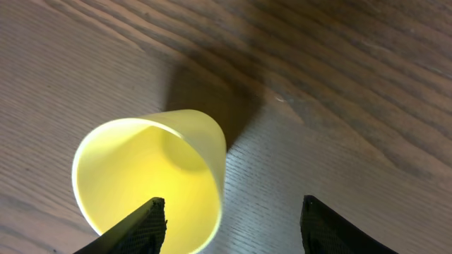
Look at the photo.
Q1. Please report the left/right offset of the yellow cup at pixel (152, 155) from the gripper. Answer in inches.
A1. left: 2.2 inches

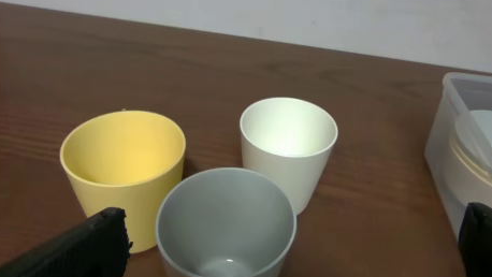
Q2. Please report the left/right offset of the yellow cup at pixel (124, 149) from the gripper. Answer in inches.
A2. left: 5.0 inches

